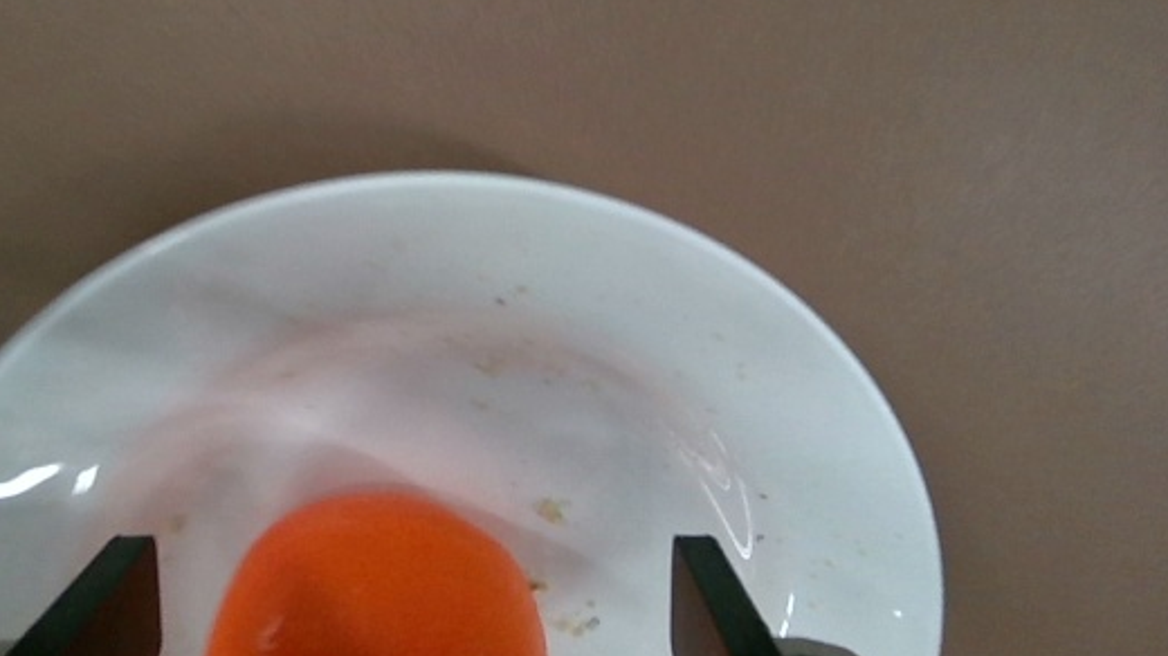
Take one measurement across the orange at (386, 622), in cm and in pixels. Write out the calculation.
Actual size ~ 6.7 cm
Opposite edges: (216, 622), (540, 622)
Apparent size = 540 - 216 = 324 px
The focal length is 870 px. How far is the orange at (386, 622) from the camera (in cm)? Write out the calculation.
Distance = focal length * actual size / apparent size = 870 * 6.7 / 324 = 18.0 cm
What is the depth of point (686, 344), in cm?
18.4
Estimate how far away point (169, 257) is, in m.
0.162
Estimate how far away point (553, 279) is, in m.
0.178
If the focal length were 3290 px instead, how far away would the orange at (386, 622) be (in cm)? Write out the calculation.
Distance = focal length * actual size / apparent size = 3290 * 6.7 / 324 = 68.0 cm
